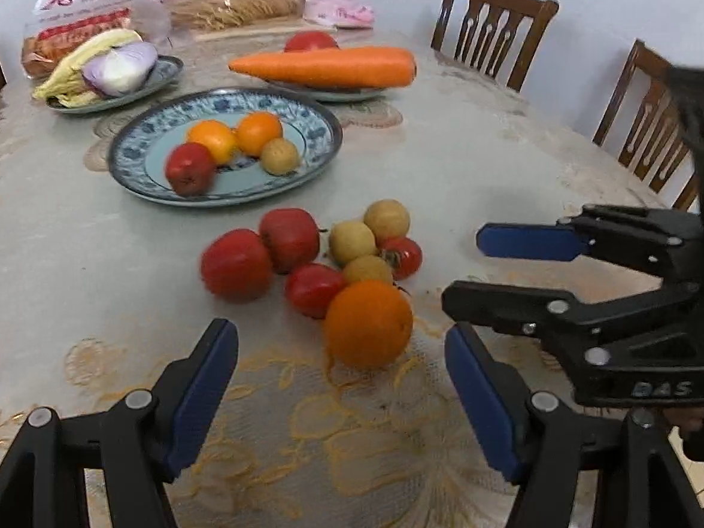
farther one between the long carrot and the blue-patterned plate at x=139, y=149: the long carrot
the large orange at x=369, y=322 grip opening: 3 centimetres
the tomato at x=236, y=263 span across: 3 centimetres
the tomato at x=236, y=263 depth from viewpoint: 15 centimetres
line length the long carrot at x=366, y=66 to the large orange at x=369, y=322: 27 centimetres
